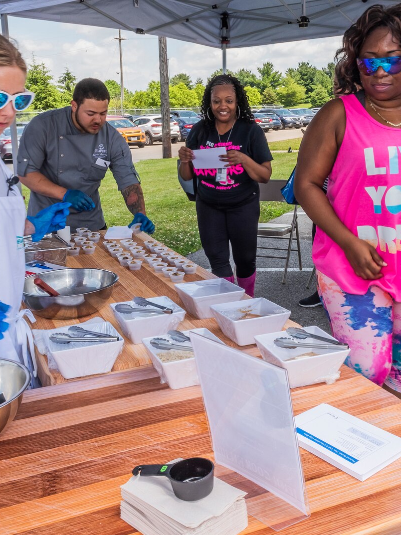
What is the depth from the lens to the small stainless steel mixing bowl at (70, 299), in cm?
238.3
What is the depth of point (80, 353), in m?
1.79
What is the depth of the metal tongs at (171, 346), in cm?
176.9
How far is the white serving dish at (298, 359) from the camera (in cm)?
163.0
